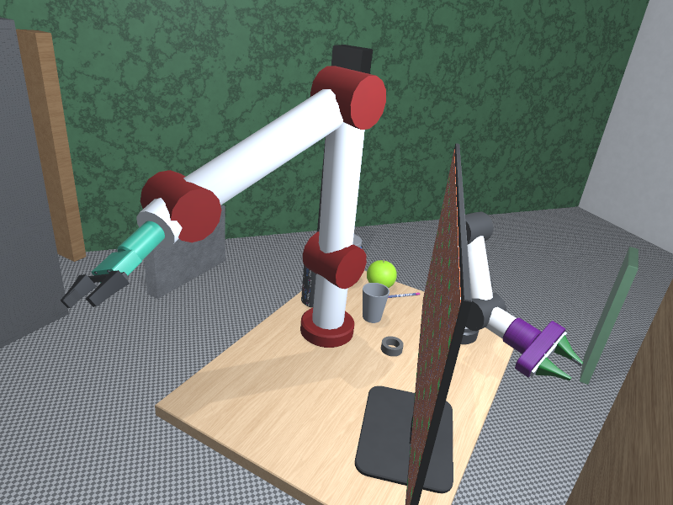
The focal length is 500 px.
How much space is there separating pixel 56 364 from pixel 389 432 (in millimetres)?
2006

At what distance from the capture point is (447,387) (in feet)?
1.65

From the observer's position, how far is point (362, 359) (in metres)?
1.11

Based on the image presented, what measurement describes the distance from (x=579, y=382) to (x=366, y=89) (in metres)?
2.29

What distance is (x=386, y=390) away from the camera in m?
1.02

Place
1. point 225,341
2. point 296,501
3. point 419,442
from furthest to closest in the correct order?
point 225,341 > point 296,501 > point 419,442

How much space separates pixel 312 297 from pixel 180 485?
1.08 meters

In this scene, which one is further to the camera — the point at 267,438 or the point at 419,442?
the point at 267,438

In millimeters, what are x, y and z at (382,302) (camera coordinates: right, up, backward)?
(112, -122, -1211)

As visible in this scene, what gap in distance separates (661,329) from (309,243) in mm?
756

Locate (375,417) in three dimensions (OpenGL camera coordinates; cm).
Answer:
(7.5, -31.5, -95.4)

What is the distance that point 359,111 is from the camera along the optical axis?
35.17 inches

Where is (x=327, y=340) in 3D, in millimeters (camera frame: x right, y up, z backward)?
(-20, -199, -1126)

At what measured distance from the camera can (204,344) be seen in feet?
8.40

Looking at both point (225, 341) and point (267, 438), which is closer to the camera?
point (267, 438)

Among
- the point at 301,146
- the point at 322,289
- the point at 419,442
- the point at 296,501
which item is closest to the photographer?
the point at 419,442

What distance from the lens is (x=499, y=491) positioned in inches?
76.80

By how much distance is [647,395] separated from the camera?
0.96 m

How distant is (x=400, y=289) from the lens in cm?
139.7

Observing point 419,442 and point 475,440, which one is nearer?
point 419,442

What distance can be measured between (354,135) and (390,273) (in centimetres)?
51.0

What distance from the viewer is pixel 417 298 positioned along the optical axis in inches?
53.80

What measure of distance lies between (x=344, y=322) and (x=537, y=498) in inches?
52.68
